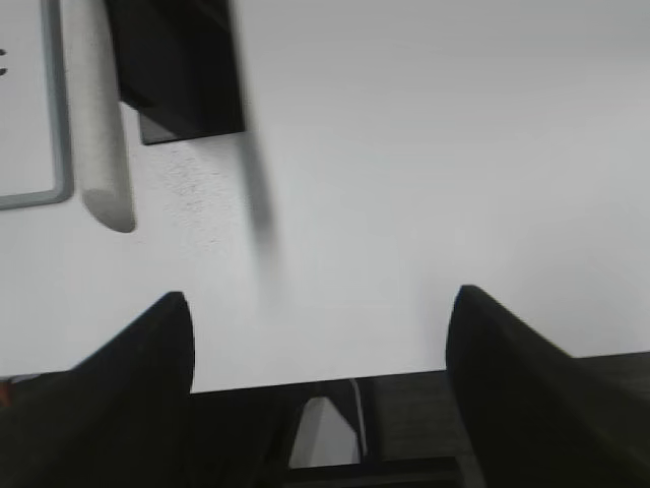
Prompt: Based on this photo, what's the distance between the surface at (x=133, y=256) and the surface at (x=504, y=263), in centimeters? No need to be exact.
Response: 27 cm

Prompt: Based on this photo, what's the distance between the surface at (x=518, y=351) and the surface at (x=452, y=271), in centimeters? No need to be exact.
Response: 26 cm

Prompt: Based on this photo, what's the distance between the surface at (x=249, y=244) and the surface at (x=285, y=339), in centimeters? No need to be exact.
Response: 7 cm

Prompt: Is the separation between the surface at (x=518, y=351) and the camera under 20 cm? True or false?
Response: True

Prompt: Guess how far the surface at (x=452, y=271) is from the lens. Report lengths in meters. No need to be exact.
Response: 0.35 m

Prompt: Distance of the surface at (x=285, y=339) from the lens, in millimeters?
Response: 354 mm

